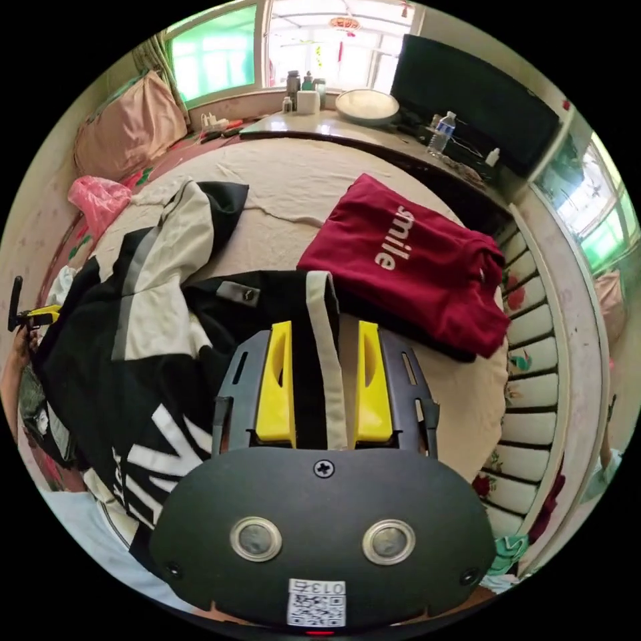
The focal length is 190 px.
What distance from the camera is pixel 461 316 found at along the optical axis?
0.220m

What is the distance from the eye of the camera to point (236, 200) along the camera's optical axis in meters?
0.298

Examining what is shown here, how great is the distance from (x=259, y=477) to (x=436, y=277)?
30.1 centimetres

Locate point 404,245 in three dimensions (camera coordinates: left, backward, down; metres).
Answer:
(-0.125, -0.251, -0.120)

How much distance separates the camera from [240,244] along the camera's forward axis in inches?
12.46

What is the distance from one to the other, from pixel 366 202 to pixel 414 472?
1.060ft

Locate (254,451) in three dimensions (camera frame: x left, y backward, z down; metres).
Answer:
(0.021, -0.047, 0.039)

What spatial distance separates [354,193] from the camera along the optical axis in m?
0.268

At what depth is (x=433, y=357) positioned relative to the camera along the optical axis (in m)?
0.280

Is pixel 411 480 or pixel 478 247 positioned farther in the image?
pixel 478 247

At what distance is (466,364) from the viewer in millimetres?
281

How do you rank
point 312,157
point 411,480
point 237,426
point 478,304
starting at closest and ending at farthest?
point 411,480, point 237,426, point 478,304, point 312,157

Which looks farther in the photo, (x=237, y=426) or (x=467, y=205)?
(x=467, y=205)

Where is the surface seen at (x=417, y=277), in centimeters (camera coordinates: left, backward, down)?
(-13.9, -24.6, -6.9)

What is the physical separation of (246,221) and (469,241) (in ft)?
1.400

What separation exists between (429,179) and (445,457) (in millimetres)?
888

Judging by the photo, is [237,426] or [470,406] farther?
[470,406]

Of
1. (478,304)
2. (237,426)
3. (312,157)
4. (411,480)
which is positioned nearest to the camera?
(411,480)

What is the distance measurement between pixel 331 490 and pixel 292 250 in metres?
0.336

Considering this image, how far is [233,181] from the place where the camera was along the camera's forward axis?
1.249 ft

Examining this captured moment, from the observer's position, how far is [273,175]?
39.5 centimetres

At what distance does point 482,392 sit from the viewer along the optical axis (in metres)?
0.267
